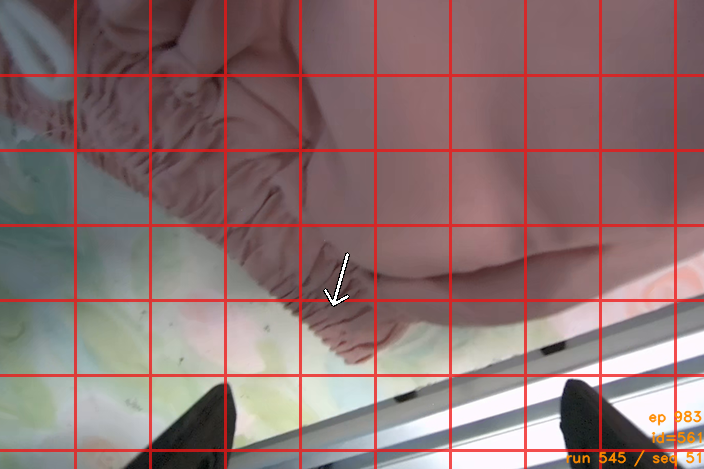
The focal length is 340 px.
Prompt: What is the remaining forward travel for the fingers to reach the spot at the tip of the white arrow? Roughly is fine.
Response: 2 cm

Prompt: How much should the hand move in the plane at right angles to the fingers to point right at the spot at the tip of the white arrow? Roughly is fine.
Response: left 2 cm, then up 1 cm

